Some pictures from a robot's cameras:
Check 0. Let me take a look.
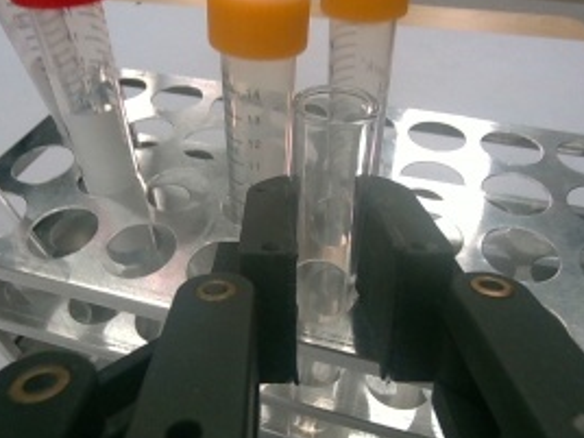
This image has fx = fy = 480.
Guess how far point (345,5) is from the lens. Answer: 0.105 meters
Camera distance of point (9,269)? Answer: 0.117 meters
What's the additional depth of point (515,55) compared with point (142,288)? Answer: 0.236 meters
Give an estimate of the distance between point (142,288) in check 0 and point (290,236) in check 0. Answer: 0.047 meters
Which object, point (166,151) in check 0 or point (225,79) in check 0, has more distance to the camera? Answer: Point (166,151) in check 0
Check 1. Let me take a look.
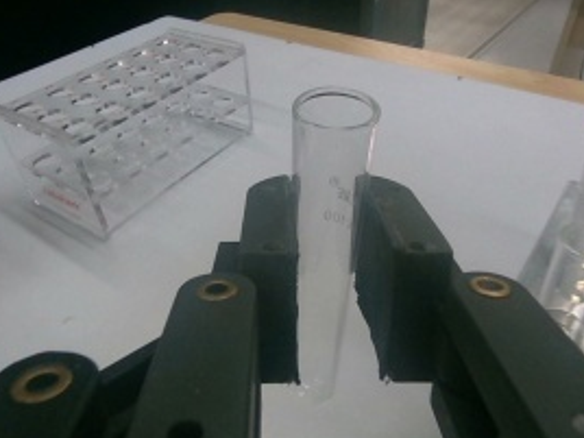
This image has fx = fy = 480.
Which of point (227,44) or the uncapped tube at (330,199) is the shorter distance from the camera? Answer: The uncapped tube at (330,199)
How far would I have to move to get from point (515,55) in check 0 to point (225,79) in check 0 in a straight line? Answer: 0.316 meters
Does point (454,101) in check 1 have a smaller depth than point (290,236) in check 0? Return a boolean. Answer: False
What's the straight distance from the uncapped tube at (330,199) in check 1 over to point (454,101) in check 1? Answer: 0.368 meters
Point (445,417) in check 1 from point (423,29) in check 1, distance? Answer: 2.197 meters
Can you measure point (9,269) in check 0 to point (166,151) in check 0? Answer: 0.056 meters
